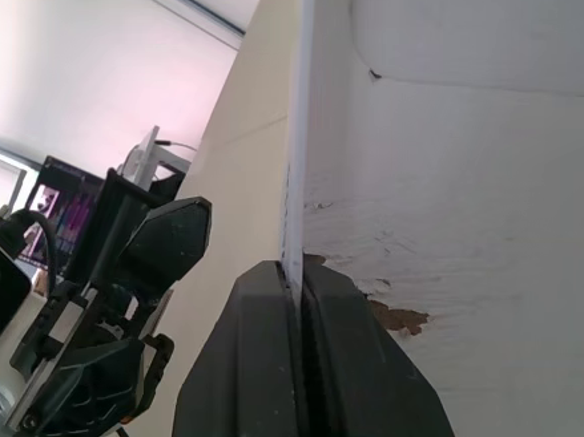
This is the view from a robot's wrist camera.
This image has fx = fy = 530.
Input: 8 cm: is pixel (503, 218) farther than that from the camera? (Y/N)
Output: Y
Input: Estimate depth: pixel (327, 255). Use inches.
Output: Maybe 4.5 in.
